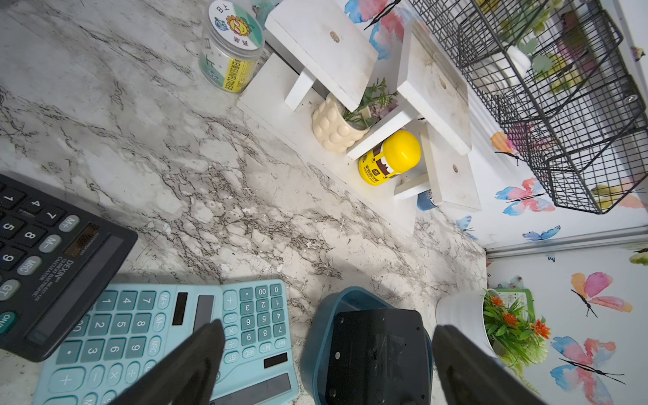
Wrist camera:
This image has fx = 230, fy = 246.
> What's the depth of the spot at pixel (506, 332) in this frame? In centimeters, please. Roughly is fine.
about 44 centimeters
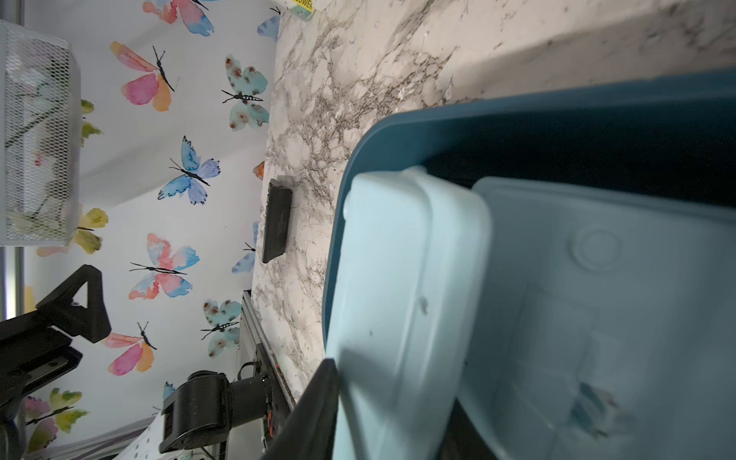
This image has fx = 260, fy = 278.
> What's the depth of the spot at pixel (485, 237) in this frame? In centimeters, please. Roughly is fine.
about 6 centimeters
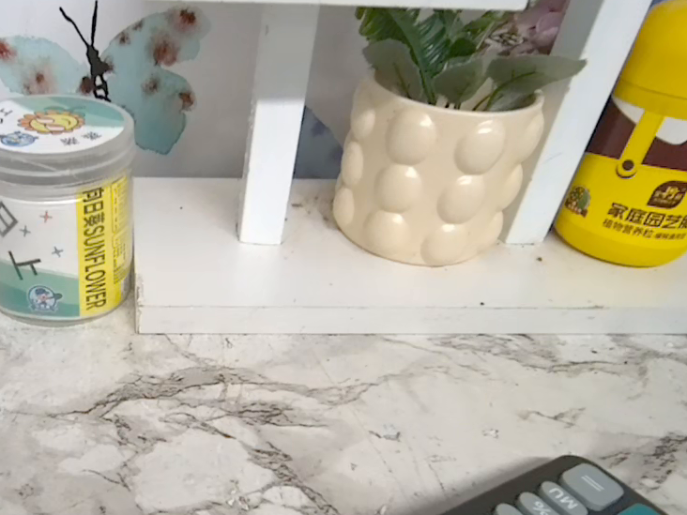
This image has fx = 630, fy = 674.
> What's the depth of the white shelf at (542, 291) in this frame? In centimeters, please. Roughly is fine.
about 39 centimeters
